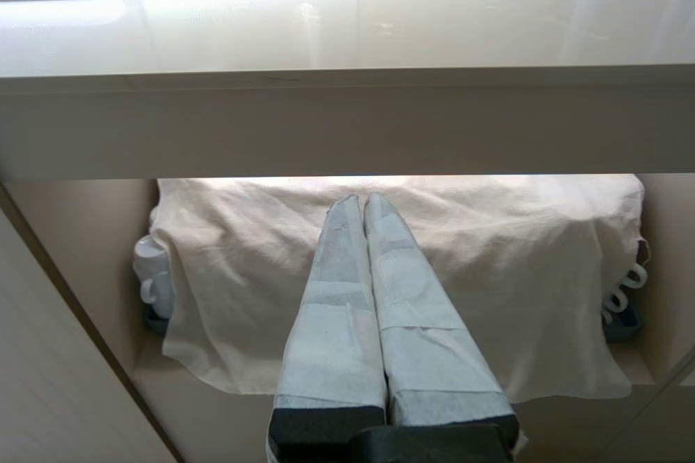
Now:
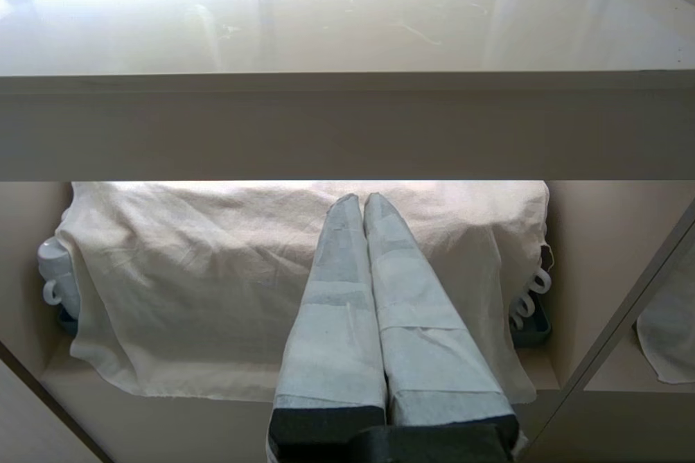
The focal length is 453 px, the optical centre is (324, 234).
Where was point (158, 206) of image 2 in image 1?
[251, 205]
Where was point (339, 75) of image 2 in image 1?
[523, 69]
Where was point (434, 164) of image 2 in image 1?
[591, 158]
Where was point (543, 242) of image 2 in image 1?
[640, 237]
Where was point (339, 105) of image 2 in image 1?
[514, 99]
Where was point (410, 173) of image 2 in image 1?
[565, 167]
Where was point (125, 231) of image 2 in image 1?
[218, 230]
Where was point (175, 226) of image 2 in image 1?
[269, 224]
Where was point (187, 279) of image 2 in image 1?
[281, 277]
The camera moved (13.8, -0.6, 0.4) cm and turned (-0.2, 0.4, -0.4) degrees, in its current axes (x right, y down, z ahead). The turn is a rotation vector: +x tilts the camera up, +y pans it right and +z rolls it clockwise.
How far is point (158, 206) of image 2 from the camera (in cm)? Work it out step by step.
In image 1: (251, 205)
Lens distortion: small
Without the rotation = (251, 205) rotated by (0.2, -0.4, 0.4) degrees = (248, 203)
Shift in x = 248 − 158 = 90 px
Pixels from centre = 248 − 324 = -76 px
Depth = (focal length × move right − pixels from centre × move ahead) / shift = (453 × 13.8 − (-76) × 0.4) / 90 = (6251.4 − (-30.4)) / 90 = 6281.8 / 90 = 69.8 cm
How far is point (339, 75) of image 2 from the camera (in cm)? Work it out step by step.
In image 1: (523, 69)
Lens distortion: small
Without the rotation = (523, 69) rotated by (0.2, -0.4, 0.4) degrees = (521, 69)
Shift in x = 521 − 339 = 182 px
Pixels from centre = 521 − 324 = 197 px
Depth = (focal length × move right − pixels from centre × move ahead) / shift = (453 × 13.8 − 197 × 0.4) / 182 = (6251.4 − 78.8) / 182 = 6172.6 / 182 = 33.9 cm
